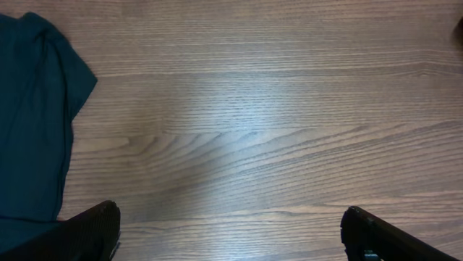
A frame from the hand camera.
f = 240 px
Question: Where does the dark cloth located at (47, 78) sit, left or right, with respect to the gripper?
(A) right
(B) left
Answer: B

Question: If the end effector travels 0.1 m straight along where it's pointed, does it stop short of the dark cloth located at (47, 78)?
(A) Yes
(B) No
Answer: A

